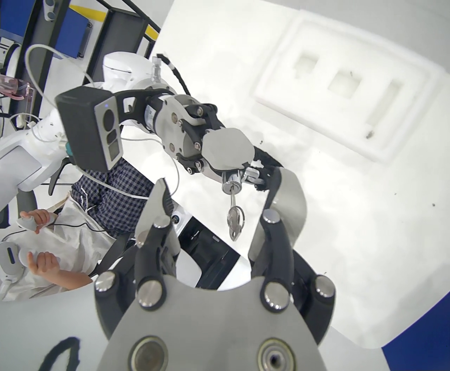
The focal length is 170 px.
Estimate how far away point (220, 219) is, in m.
0.490
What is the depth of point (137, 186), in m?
0.711
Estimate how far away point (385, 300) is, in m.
0.343
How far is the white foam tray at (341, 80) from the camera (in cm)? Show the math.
Physical size ≈ 21.6 cm
Edges: (322, 134), (373, 34)
Size in pixels = sqrt((373 - 322)^2 + (134 - 34)^2) = 112 px
Depth = focal length * physical size / size in pixels = 170 * 21.6 / 112 = 32.8 cm
